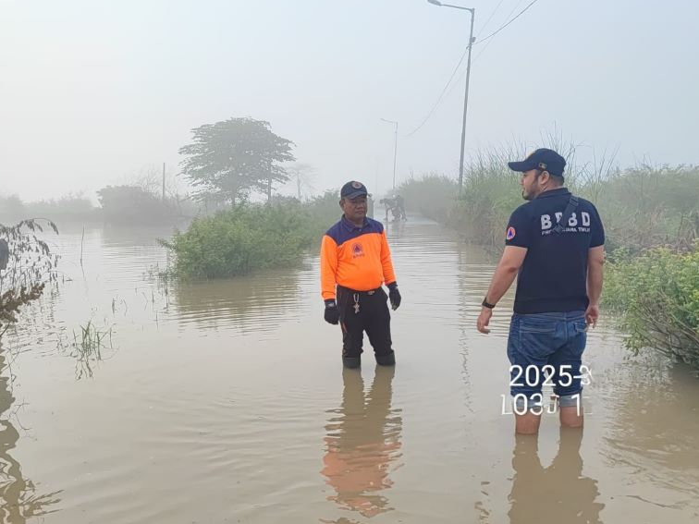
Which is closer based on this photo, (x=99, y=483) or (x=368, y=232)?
(x=99, y=483)

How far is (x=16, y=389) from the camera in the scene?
563 centimetres

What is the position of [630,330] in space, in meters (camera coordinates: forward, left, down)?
(6.00, -2.55, 0.63)

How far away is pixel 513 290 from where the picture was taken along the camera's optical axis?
10.9m

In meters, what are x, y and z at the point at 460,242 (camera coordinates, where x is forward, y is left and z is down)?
(21.24, -3.61, -0.62)

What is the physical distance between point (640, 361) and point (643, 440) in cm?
206

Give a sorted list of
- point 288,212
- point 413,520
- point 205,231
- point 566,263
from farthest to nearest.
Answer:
point 288,212
point 205,231
point 566,263
point 413,520

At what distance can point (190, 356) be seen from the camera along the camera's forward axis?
6.77 m

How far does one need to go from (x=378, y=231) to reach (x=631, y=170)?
42.7 feet

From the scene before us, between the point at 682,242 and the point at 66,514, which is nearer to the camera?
the point at 66,514

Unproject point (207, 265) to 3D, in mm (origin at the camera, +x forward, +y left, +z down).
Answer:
(12844, 2860, 75)

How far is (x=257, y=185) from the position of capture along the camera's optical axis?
50552 mm

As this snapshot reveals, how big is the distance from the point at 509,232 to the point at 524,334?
0.65 meters

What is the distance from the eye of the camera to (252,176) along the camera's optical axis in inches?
1971

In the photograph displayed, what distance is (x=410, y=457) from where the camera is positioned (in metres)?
4.04

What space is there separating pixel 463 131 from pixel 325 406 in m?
27.2

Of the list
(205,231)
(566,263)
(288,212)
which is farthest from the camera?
(288,212)

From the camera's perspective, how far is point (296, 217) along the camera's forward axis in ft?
60.6

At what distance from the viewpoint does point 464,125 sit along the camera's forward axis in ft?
101

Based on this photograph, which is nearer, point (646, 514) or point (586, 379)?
point (646, 514)

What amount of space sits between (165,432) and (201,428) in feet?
0.85

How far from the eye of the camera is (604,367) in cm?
607

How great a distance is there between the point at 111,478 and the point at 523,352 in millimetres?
2657
